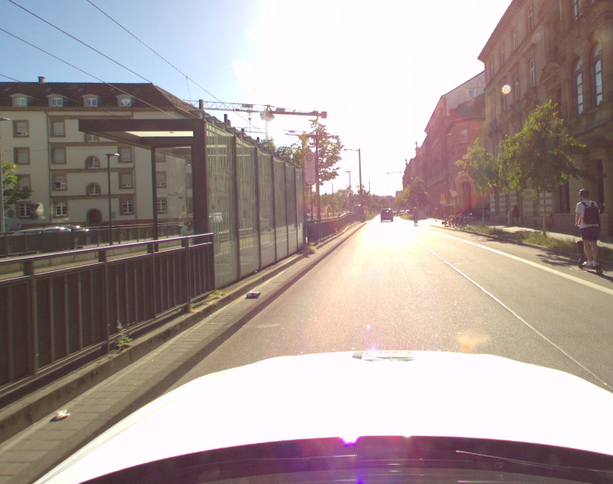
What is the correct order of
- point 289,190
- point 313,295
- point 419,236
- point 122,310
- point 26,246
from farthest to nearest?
point 419,236, point 26,246, point 289,190, point 313,295, point 122,310

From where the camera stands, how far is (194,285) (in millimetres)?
5426

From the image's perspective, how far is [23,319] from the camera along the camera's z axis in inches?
122

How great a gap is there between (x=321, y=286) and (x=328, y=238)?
33.2 ft

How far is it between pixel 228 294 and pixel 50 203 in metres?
52.8

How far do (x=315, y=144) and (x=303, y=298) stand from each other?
12.6 m

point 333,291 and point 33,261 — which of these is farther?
point 333,291

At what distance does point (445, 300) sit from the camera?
19.9 ft

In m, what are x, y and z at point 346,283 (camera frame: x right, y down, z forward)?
(0.91, 0.86, 7.96)

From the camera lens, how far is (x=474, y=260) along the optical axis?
35.2 feet

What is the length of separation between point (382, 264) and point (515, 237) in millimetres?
9889

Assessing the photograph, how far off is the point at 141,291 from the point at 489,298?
16.6 feet

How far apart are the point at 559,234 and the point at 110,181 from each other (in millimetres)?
49111

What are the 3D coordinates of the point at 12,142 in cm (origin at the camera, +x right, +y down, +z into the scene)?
(-3333, -1180, 5039)

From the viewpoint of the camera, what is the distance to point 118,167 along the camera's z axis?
49.9 m

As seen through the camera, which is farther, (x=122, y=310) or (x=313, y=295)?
(x=313, y=295)

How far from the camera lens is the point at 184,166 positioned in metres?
51.3

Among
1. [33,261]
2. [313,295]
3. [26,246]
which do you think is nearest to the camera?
[33,261]

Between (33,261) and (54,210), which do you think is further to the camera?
(54,210)

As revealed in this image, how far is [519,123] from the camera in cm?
2451

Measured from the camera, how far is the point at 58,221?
5084 cm

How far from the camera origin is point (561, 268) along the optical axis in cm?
862

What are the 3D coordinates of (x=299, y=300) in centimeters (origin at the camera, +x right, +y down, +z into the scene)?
(-5, 98, 671)
